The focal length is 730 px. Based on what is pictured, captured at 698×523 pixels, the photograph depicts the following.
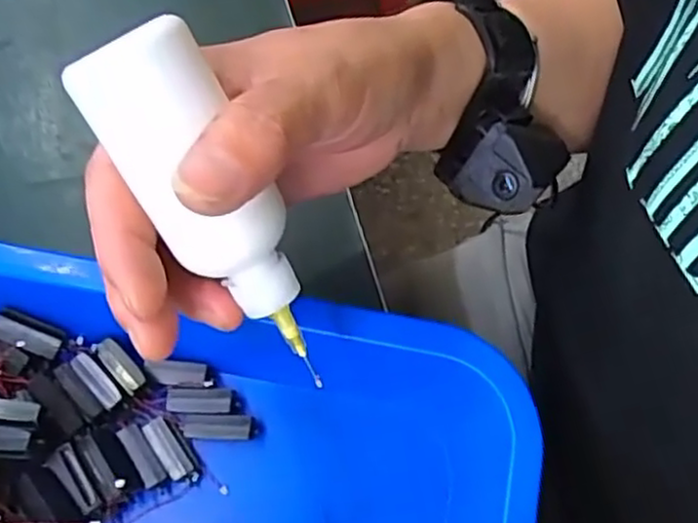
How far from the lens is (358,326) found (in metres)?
0.278

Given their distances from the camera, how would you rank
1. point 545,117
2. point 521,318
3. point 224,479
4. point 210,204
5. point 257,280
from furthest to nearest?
1. point 521,318
2. point 545,117
3. point 224,479
4. point 257,280
5. point 210,204

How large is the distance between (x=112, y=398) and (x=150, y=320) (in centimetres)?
9.8

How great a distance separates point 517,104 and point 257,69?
0.139m

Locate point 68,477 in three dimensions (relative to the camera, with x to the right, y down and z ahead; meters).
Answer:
(-0.107, 0.083, 0.280)

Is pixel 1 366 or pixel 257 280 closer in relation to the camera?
pixel 257 280

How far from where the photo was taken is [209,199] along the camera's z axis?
0.181m

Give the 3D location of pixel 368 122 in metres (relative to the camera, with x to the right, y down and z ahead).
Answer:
(0.006, -0.044, 0.232)

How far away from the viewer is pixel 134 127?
19.8 cm

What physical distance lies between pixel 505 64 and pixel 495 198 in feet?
0.185

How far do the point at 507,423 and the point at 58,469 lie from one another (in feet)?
0.560

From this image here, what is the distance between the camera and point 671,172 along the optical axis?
0.876 ft

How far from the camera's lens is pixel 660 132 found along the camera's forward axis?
271 millimetres

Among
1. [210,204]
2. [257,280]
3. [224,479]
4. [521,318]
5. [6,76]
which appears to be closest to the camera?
[210,204]

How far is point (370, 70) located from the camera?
0.754 feet

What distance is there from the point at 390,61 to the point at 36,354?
184 mm

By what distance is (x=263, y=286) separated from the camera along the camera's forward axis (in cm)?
22.3

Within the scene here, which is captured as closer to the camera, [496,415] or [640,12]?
[496,415]

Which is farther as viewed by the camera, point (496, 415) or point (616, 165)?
point (616, 165)

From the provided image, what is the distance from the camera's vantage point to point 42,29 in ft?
1.255

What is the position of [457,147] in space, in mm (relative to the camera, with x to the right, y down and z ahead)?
(45, -47, 305)

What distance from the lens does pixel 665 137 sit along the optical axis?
0.884 ft

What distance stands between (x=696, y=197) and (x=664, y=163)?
0.062ft
